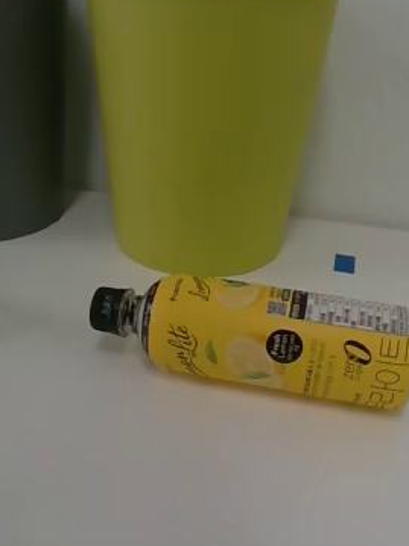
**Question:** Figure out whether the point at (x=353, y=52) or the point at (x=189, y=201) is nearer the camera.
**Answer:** The point at (x=189, y=201) is the nearer one.

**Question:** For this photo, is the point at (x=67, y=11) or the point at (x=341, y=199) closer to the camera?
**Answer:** Should be the point at (x=67, y=11).

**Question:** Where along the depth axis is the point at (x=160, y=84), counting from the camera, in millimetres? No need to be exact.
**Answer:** Roughly 442 mm.

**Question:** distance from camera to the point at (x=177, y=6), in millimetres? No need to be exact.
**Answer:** Roughly 409 mm.

